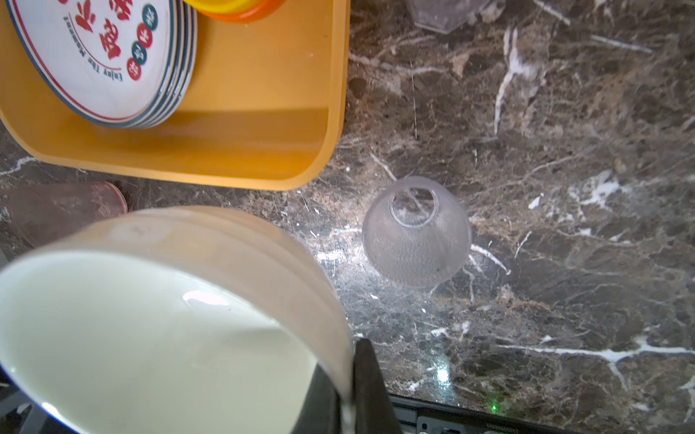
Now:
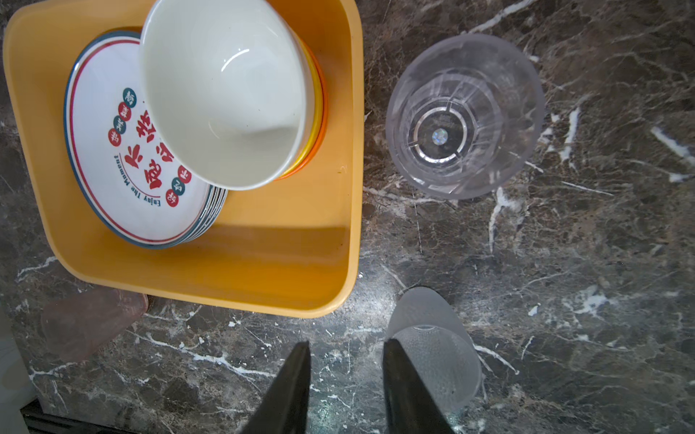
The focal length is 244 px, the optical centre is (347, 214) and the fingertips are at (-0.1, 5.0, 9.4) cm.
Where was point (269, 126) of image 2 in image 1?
out of view
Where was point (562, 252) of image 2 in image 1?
[577, 130]
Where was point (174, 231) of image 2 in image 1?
[138, 107]
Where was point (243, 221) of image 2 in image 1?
[217, 106]
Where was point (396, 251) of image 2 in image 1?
[388, 137]
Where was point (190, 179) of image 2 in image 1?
[151, 42]
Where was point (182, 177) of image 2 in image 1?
[142, 40]
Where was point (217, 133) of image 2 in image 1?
out of view
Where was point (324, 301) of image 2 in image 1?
[298, 170]
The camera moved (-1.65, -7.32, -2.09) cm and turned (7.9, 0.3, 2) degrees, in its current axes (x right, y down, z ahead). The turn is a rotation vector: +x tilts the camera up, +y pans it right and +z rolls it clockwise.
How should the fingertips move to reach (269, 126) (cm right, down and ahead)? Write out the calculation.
Match in image 1: out of view, so can't triangulate
Estimated depth: about 20.5 cm
Right of the camera: about -6.6 cm
Down from the camera: about -7.0 cm
Offset = (right, down, depth) - fingertips = (-6.6, -7.0, 20.5) - (-0.1, 5.0, 9.4) = (-6.5, -12.0, 11.1) cm
Between the fingers? no
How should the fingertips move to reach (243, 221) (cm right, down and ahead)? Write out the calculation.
Match in image 1: (217, 106)
Lens distortion: small, but non-square pixels can throw off triangulation
Estimated depth: about 28.7 cm
Right of the camera = (x - centre x) * depth / focal length = (243 - 347) * 28.7 / 244 = -12.2 cm
Down from the camera = (y - centre y) * depth / focal length = (221 - 214) * 28.7 / 244 = 0.8 cm
Offset = (right, down, depth) - fingertips = (-12.2, 0.8, 28.7) - (-0.1, 5.0, 9.4) = (-12.1, -4.2, 19.3) cm
Between the fingers? no
